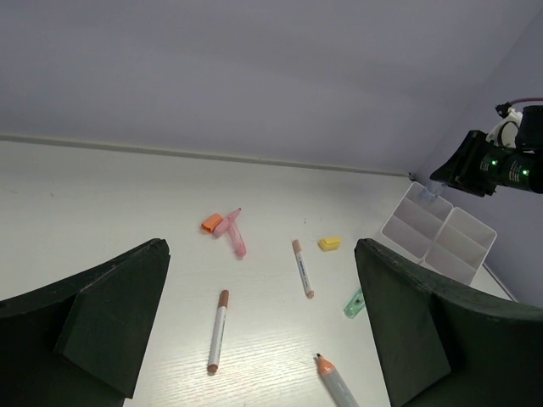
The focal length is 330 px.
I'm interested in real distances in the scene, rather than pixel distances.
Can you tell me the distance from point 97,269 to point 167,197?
0.534 m

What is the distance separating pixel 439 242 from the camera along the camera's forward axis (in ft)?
2.215

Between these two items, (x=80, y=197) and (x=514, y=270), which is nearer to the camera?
(x=80, y=197)

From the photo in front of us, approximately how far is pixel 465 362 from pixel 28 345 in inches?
3.40

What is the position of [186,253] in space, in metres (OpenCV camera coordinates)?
(-0.143, 0.073, 0.542)

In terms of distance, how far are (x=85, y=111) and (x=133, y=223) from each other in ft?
0.862

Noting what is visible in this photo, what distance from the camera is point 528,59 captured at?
30.97 inches

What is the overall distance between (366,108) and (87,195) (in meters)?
0.652

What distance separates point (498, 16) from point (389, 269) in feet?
3.029

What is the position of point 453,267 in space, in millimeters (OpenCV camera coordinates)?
(348, 114, 638)

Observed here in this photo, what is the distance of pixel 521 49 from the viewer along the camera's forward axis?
0.801m

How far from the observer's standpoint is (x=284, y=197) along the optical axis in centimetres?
73.6

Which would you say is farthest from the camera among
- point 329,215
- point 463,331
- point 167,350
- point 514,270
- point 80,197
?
point 514,270

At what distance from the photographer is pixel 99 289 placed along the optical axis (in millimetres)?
92

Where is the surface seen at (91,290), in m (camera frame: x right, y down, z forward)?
(-0.049, 0.022, 0.088)

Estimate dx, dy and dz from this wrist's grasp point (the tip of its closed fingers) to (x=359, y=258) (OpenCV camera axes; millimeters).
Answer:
(43, 5, -5)

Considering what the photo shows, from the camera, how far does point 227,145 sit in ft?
2.585

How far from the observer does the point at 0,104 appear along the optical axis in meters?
0.582

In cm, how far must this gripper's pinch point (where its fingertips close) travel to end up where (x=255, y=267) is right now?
42.9

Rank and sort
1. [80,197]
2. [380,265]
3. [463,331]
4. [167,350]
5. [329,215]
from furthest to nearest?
[329,215] > [80,197] > [167,350] > [380,265] > [463,331]

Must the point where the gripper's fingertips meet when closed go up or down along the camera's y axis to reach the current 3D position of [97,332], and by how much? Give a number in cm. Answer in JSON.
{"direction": "down", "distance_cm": 1.8}

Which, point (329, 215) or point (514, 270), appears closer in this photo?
point (329, 215)

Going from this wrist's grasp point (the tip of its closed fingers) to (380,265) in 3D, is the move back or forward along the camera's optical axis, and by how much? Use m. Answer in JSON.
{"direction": "back", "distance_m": 0.035}

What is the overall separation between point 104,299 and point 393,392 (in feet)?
0.302

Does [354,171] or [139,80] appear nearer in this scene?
[139,80]

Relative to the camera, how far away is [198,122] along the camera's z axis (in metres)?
0.722

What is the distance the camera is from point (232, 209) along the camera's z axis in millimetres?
654
